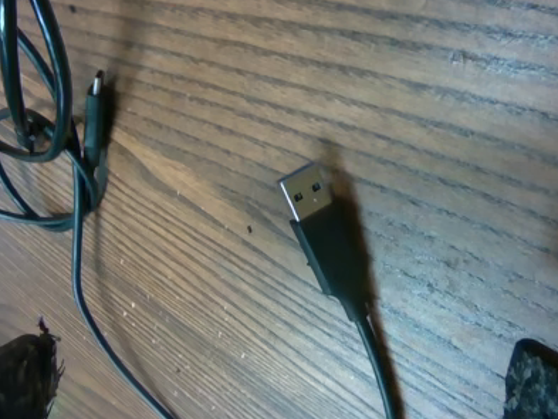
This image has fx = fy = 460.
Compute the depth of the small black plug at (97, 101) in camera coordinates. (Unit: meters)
0.175m
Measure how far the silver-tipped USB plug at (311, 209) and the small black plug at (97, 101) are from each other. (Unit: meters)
0.099m
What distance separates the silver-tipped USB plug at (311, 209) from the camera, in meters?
0.130m
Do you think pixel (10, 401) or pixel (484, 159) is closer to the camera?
Pixel (10, 401)
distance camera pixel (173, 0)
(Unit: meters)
0.145m
